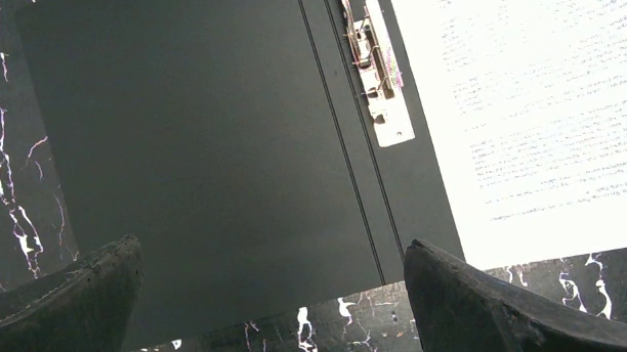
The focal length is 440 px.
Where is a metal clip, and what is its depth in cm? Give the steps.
Position in the image: (375, 62)
Endpoints: (353, 63), (394, 51)
Span in the image = sqrt((394 - 353)**2 + (63 - 51)**2) = 43 px
Physical span ~ 3.2 cm
Depth = focal length * physical span / span in the image = 440 * 3.2 / 43 = 32.7 cm
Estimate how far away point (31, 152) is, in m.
0.37
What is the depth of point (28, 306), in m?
0.09
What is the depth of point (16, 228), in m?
0.38
